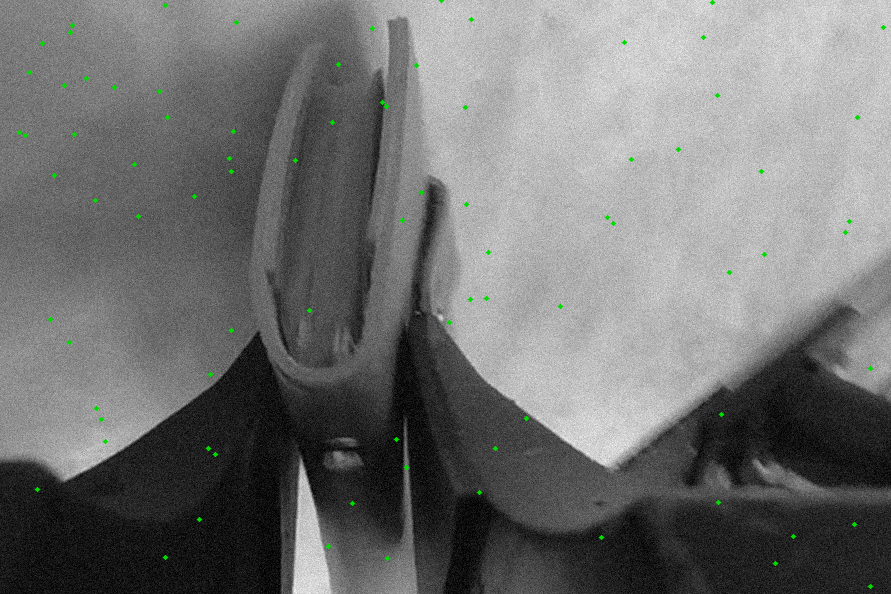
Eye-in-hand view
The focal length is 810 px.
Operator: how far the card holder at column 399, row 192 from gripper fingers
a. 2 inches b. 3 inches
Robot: a. 2 inches
